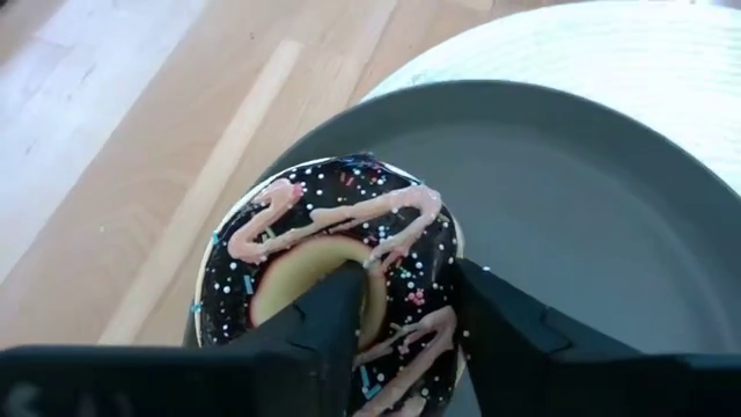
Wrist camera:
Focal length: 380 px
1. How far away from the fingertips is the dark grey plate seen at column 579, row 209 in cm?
8.3 centimeters.
